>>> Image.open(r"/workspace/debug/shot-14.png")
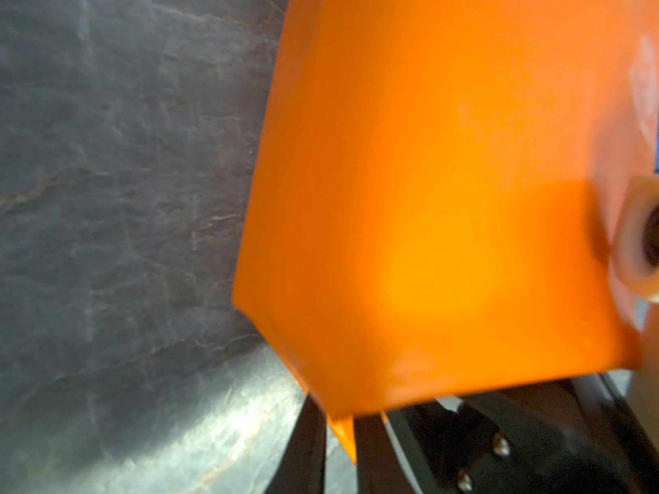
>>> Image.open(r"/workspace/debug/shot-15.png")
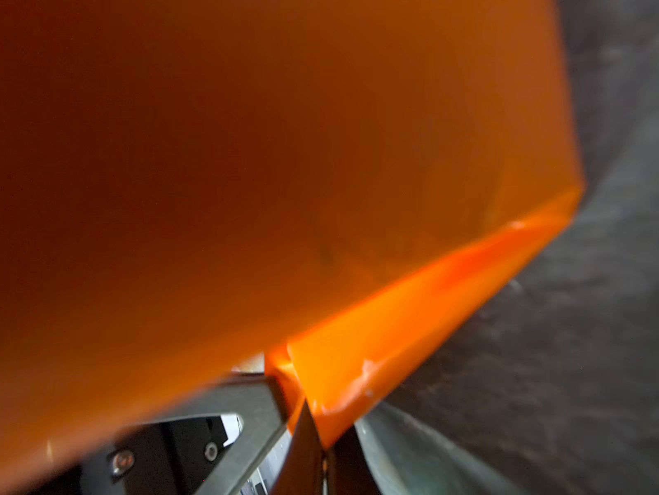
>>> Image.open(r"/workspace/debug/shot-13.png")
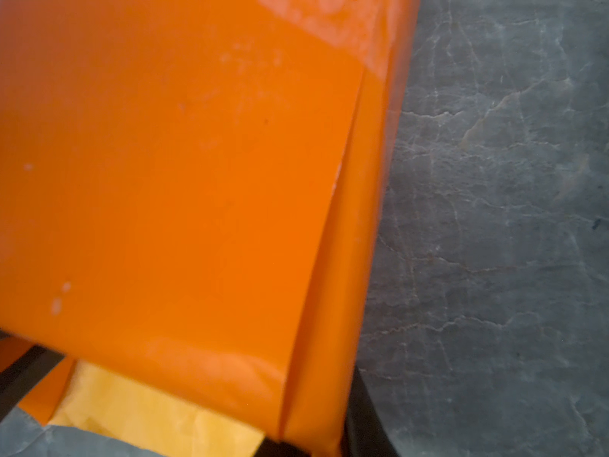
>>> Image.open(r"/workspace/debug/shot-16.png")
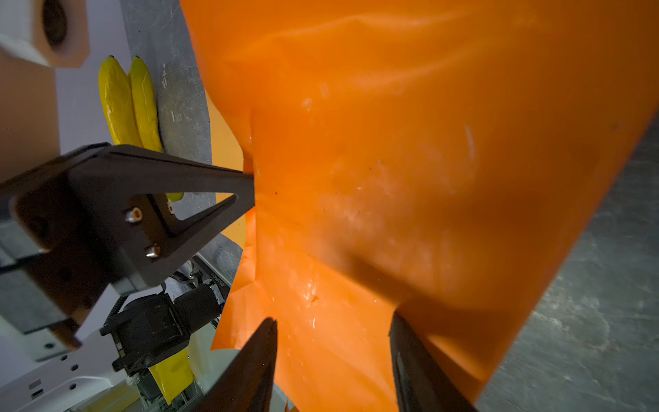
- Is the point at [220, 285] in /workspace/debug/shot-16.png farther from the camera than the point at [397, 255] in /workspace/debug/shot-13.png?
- Yes
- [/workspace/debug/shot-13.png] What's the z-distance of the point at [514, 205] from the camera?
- 11.5 cm
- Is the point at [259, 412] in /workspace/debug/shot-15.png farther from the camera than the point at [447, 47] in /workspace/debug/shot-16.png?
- Yes
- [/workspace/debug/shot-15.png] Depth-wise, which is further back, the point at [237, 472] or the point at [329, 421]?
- The point at [237, 472]
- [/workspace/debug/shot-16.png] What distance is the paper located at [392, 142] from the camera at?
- 8.4 cm
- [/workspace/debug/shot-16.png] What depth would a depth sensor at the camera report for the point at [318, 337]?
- 13.4 cm
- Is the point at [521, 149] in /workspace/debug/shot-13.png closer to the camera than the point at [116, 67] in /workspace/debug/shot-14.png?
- No
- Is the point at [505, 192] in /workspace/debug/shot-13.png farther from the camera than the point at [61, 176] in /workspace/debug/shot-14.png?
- Yes
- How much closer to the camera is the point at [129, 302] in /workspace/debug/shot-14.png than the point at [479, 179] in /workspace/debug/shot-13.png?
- 2.6 cm
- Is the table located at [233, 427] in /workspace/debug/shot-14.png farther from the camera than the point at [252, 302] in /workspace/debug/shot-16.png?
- No
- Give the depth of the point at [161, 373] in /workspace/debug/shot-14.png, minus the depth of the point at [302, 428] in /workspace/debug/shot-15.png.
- 2.8 cm
